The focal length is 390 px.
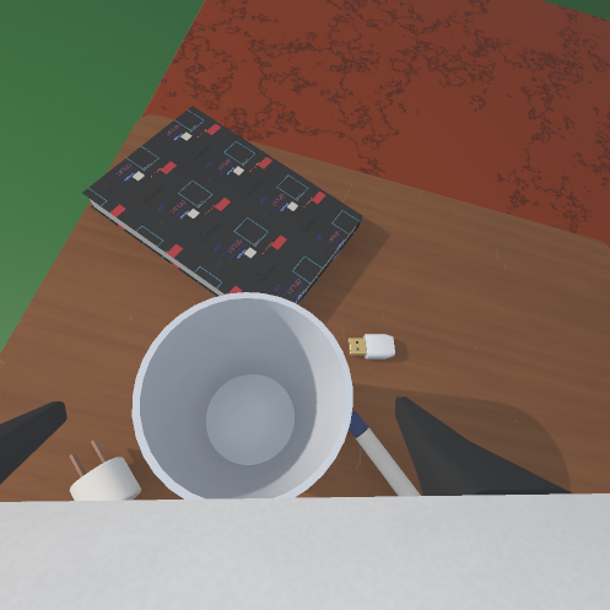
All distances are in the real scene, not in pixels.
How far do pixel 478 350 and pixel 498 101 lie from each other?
0.290 metres

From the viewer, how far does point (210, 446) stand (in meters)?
0.242

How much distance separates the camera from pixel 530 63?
0.445 m

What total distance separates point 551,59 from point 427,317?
0.388m

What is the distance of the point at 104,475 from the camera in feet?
0.706

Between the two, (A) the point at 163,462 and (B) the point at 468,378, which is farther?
(B) the point at 468,378

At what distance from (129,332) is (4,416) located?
3.41 inches

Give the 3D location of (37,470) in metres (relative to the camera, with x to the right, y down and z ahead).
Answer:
(-0.160, 0.099, 0.236)

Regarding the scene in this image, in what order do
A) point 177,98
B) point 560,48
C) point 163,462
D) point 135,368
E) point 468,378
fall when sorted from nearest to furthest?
point 163,462 → point 135,368 → point 468,378 → point 177,98 → point 560,48

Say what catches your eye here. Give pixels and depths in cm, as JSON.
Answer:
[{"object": "cup", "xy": [242, 399], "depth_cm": 26.1}, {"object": "book", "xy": [225, 210], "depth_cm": 29.9}, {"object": "plug", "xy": [104, 480], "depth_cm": 21.4}]

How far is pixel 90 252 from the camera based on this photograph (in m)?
0.293

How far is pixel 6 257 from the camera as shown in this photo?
1.207 meters

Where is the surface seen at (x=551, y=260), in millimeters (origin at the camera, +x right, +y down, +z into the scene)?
(220, -39, 339)

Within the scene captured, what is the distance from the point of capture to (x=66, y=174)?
4.401 ft

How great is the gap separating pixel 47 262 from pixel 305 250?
4.004 ft

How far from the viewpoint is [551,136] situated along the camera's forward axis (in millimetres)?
401

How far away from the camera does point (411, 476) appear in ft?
0.845

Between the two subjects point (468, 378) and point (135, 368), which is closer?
point (135, 368)
